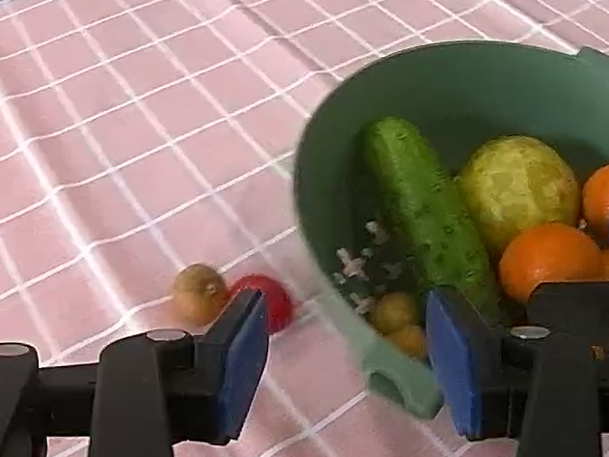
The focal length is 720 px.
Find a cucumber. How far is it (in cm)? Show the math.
Position in the image: (426, 213)
Edges: (399, 237), (464, 207)
Span in pixels = sqrt((464 - 399)**2 + (237 - 207)**2) = 72 px
Actual span ~ 3.0 cm
Distance from the camera = focal length * actual span / span in pixels = 720 * 3.0 / 72 = 30.0 cm
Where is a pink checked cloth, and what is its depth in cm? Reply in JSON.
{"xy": [23, 169], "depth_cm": 38.4}
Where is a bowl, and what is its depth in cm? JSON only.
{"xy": [468, 95], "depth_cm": 36.5}
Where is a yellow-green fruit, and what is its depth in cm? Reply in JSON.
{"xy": [516, 182], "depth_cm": 31.6}
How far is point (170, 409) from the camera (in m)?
0.103
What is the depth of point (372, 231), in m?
0.361
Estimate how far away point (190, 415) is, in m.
0.104
